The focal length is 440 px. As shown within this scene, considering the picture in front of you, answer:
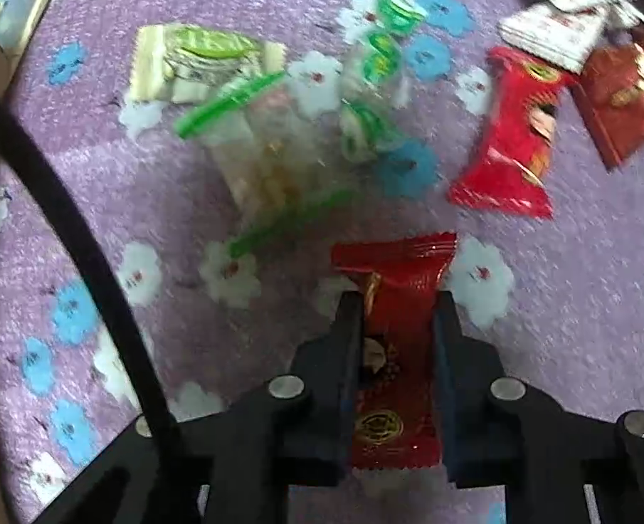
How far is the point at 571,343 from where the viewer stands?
0.395 ft

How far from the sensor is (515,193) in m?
0.119

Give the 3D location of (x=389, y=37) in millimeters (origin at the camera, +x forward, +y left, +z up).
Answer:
(130, -21, 74)

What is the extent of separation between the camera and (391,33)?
0.430 feet

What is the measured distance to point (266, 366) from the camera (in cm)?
12.2

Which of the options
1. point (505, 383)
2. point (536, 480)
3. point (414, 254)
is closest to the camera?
point (536, 480)

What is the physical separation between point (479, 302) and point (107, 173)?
12.9cm

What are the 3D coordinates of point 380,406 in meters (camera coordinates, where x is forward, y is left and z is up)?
(0.108, -0.014, -0.037)

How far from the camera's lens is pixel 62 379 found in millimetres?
123

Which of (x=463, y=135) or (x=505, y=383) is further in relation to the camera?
(x=463, y=135)

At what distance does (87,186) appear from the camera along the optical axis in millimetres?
136

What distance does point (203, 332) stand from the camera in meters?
0.124

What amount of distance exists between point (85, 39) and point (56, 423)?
148 mm

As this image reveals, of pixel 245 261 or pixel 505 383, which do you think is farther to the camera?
pixel 245 261

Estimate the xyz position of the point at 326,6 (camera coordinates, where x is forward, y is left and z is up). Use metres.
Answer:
(0.147, 0.001, 0.097)

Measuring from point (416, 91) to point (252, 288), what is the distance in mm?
85

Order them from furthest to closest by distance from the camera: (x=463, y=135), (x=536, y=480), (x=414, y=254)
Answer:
(x=463, y=135)
(x=414, y=254)
(x=536, y=480)

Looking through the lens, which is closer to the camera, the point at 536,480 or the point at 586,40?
the point at 536,480

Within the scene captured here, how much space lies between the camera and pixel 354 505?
11.4cm

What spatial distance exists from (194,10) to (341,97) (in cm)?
7.5

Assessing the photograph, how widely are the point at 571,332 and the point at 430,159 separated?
2.86 inches

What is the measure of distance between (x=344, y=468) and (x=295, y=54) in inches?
5.15

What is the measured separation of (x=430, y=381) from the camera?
106mm
